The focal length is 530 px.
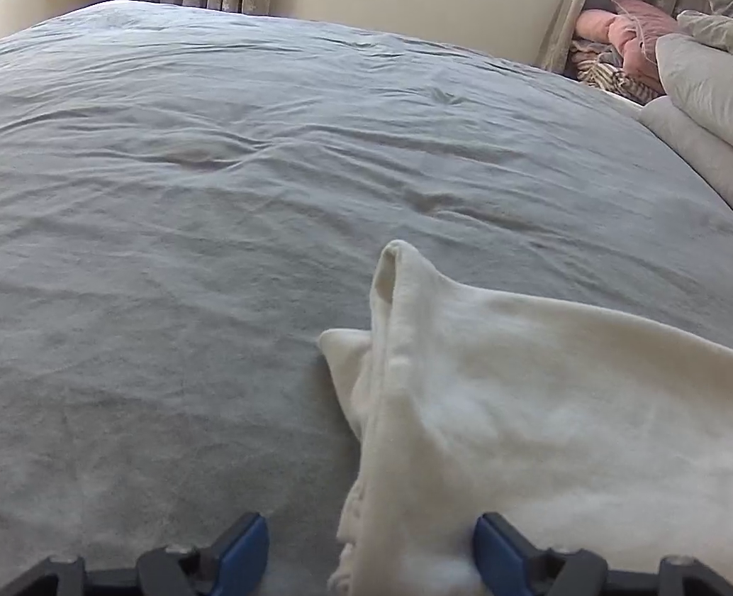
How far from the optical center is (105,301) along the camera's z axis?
22.8 cm

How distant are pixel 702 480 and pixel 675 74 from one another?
3.127 feet

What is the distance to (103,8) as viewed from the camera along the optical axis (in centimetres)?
121.7

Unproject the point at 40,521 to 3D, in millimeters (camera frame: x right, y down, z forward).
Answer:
(-105, 66, 135)

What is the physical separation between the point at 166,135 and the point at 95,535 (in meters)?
0.36

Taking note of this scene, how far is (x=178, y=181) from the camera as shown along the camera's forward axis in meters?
0.34

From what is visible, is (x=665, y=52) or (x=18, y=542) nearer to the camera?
(x=18, y=542)

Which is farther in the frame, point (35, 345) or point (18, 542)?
point (35, 345)

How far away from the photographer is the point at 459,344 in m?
0.21

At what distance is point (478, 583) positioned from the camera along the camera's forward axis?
0.13 meters

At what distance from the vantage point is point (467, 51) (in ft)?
4.04

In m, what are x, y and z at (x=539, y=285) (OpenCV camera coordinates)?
(0.103, -0.010, 0.306)

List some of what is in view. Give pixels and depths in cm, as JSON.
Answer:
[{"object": "cream garment", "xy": [587, 433], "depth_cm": 18.7}, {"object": "grey bed", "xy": [126, 241], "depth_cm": 27.3}]

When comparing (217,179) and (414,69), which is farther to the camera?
(414,69)

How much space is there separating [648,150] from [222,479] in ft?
2.76

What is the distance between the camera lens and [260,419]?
7.33 inches

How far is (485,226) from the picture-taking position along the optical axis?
362 mm

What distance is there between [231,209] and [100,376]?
152 mm
